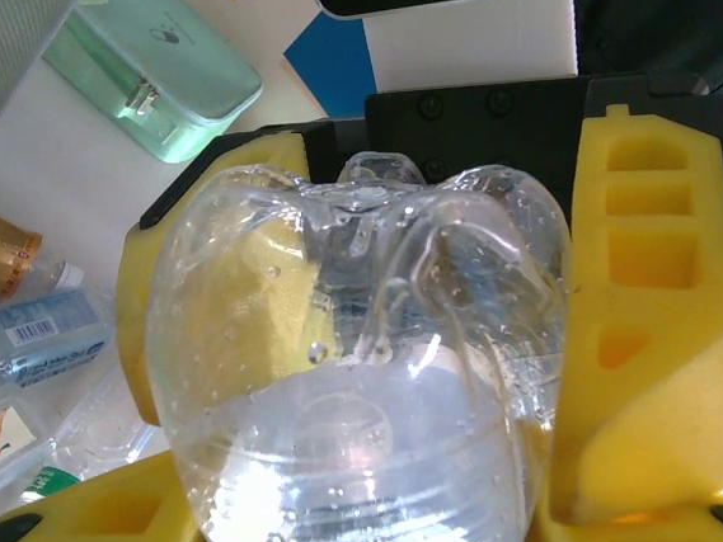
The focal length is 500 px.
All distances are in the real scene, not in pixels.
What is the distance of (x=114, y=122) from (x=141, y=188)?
9.5 centimetres

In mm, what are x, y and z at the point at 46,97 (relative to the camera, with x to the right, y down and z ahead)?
(-356, -196, 559)

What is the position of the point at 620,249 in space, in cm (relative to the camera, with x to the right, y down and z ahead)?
(3.4, -0.3, 6.5)

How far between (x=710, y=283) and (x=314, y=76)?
786 millimetres

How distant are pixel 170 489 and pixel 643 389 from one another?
2.42 inches

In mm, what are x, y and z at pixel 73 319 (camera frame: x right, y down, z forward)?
(-226, 38, 389)

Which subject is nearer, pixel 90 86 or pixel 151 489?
pixel 151 489

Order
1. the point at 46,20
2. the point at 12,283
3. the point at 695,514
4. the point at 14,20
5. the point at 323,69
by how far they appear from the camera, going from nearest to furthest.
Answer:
the point at 695,514 < the point at 14,20 < the point at 46,20 < the point at 12,283 < the point at 323,69

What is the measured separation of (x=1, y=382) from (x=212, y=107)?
0.408 meters

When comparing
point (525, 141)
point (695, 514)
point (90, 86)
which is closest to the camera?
point (695, 514)

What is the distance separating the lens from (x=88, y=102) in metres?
0.601

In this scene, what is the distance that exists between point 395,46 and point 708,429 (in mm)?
105

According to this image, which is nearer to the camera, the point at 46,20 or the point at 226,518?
the point at 226,518

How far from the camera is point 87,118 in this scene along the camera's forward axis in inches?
23.08

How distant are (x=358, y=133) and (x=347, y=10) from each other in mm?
30

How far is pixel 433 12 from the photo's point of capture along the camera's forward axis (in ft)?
0.376

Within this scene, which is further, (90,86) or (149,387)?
(90,86)

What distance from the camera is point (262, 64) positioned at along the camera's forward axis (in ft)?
2.618

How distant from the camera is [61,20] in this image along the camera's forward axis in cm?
34.6

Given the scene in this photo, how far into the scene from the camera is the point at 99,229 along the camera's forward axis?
0.519 meters

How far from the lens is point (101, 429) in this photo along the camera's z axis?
0.402 meters

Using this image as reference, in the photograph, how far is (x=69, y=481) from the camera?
0.339 meters

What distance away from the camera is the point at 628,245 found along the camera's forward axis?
0.212 ft
